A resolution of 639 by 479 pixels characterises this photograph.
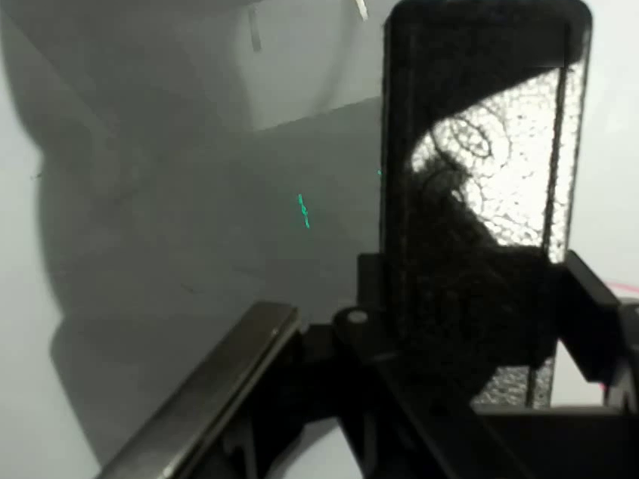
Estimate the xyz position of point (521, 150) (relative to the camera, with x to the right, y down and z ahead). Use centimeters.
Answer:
(5.2, -2.3, 13.9)

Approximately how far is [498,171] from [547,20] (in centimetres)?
3.9

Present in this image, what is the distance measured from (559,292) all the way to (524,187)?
3.5 centimetres

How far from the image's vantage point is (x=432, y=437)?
0.08 meters

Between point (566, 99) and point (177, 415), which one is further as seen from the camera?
point (566, 99)

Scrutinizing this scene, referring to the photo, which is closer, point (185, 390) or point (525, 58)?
point (185, 390)

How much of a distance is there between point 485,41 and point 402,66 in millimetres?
22

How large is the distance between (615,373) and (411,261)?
0.184 feet

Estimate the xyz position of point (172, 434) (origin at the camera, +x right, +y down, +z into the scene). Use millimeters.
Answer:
(-23, 30, 90)

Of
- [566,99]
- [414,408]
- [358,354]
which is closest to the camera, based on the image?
[414,408]

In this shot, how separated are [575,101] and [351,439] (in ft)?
0.32

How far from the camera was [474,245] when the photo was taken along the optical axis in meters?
0.14

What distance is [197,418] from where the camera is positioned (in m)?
0.09

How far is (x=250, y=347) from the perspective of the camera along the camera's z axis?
0.11 m

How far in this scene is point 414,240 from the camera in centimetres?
14.7

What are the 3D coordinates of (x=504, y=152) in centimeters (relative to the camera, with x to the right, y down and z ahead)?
(4.8, -2.3, 14.0)

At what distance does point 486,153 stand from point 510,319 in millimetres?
45

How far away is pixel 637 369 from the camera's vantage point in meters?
0.09

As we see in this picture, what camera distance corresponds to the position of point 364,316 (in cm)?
12.2

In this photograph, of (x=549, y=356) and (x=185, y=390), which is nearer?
(x=185, y=390)

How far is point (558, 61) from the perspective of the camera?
5.28 inches

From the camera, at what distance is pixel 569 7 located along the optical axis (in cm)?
13.2

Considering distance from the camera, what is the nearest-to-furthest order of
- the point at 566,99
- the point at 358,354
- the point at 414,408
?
the point at 414,408 < the point at 358,354 < the point at 566,99
